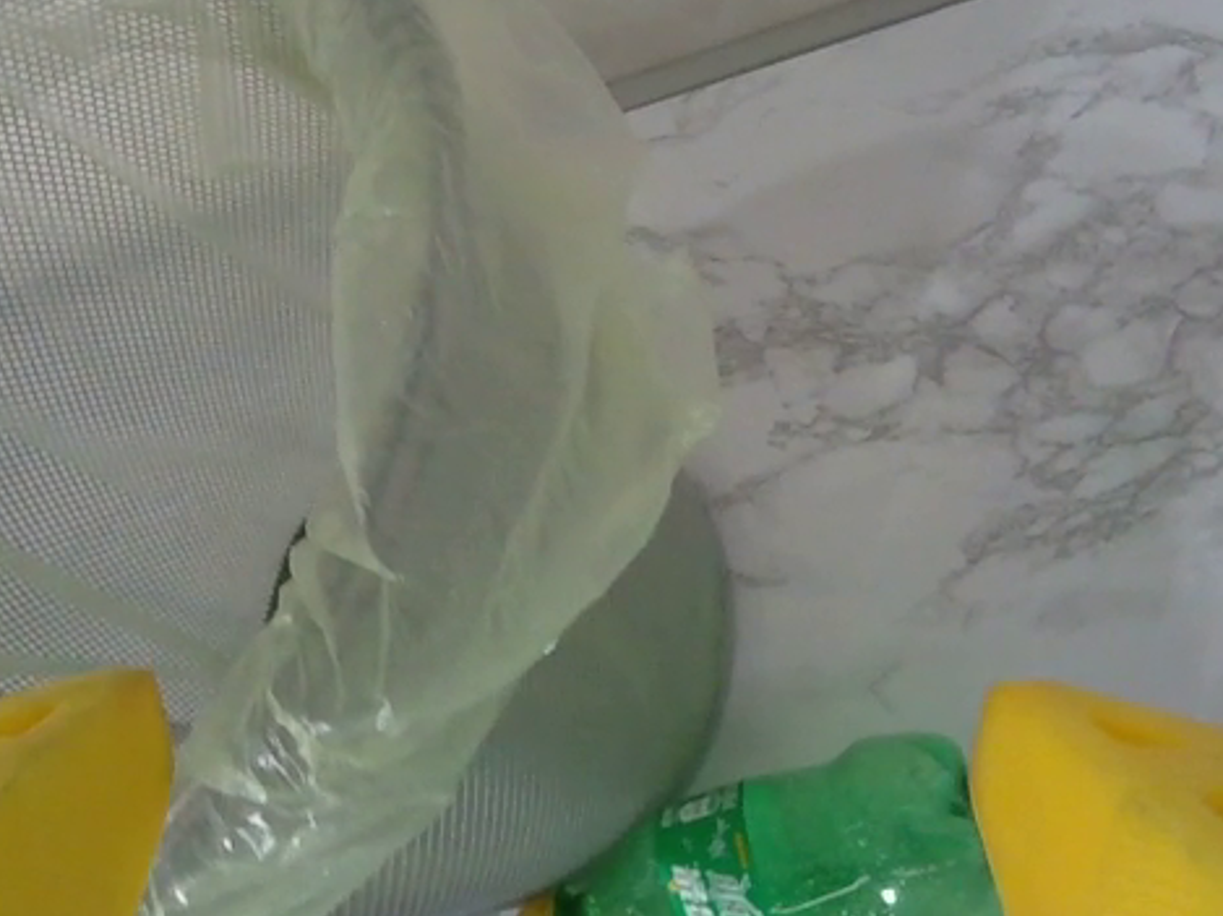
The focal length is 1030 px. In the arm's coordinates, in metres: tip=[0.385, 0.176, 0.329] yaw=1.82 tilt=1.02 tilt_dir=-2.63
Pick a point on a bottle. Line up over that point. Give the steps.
Bottle: at (854, 854)
Going straight down, the gripper lands at: (927, 881)
Error right in the image ≈ -0.020 m
Error up in the image ≈ 0.007 m
Image right, in the arm's axes = (cos(yaw), sin(yaw)) = (cos(1.82), sin(1.82)) = (-0.247, 0.969)
Image up, in the arm's axes = (-sin(yaw), cos(yaw)) = (-0.969, -0.247)
Move = error right × image right + error up × image up = -0.020 × (-0.247, 0.969) + 0.007 × (-0.969, -0.247) = (-0.002, -0.021) m
New position = tip + move = (0.385, 0.176) + (-0.002, -0.021) = (0.383, 0.155) m
Distance to move = √((-0.002)² + (-0.021)²) = 0.021 m
Lined up to begin with (within 0.02 m)? 0.021 ≥ 0.02, so no
